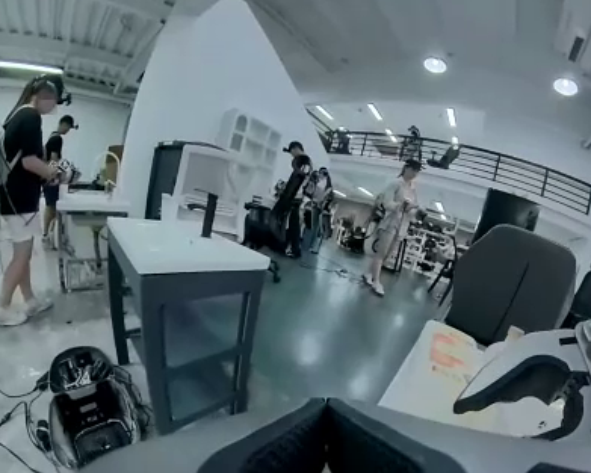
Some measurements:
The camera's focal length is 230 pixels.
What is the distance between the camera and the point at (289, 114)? roughly 410.9 cm
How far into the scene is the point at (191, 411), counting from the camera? roughly 65.6 cm
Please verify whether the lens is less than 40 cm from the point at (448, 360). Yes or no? yes
